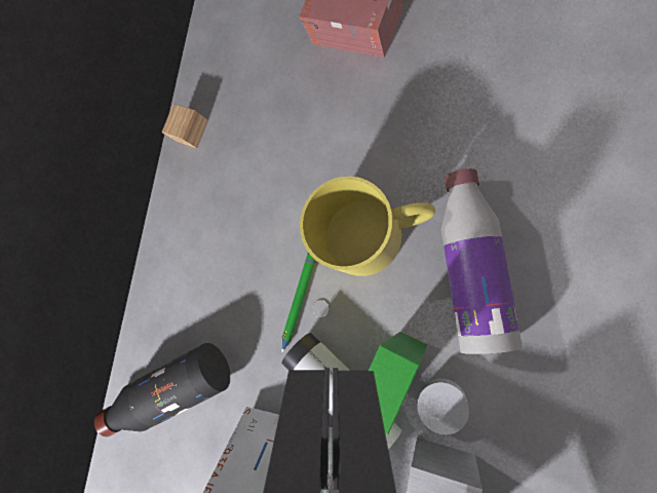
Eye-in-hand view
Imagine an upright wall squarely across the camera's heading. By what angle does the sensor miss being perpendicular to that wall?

18 deg

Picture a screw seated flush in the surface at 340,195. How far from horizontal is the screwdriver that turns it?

0 deg

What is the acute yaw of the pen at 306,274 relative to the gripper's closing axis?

73 deg

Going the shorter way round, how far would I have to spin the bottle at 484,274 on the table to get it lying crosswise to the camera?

83 deg

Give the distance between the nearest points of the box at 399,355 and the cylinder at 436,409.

12 mm

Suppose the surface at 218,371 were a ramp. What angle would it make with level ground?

90 deg

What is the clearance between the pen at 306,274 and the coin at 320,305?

11 mm

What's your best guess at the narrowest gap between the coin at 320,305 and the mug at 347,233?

38 mm

